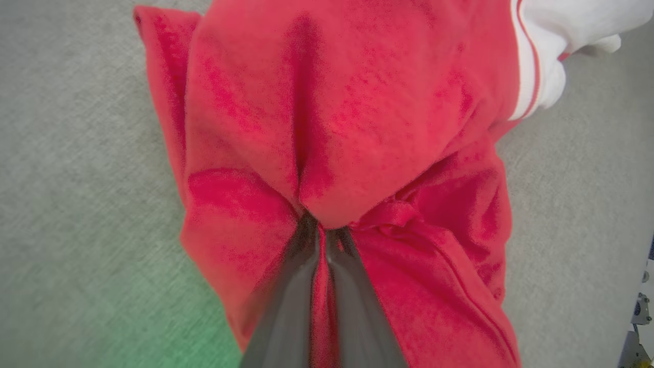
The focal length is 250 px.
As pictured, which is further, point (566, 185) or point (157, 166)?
point (566, 185)

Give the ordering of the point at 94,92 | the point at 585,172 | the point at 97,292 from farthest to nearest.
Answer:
the point at 585,172
the point at 94,92
the point at 97,292

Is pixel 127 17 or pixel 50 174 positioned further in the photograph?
pixel 127 17

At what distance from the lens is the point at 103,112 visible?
0.339 ft

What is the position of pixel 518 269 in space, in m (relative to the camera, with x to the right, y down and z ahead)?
(0.088, 0.043, 0.111)

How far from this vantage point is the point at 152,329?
0.278 feet

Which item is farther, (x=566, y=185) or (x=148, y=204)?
(x=566, y=185)

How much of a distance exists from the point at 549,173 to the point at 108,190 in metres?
0.203

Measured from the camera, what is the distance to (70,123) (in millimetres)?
101

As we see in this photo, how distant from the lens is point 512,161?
0.124 meters

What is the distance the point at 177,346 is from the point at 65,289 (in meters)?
0.046

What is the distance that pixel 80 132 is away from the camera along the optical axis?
10.0 cm

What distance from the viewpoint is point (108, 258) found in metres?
0.089

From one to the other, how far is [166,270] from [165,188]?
31 millimetres

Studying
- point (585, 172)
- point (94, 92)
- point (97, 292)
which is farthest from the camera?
point (585, 172)

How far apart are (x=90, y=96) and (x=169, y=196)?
6.1 cm

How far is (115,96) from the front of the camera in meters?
0.106

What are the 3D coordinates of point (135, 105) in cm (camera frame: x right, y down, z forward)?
(-8.1, -3.1, 10.5)

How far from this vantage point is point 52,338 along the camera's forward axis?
8.0cm

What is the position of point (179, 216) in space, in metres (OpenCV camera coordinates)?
(-0.055, 0.015, 0.094)

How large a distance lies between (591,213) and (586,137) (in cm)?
4.5

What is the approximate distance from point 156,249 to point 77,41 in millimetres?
111

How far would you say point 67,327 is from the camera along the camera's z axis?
0.082 meters
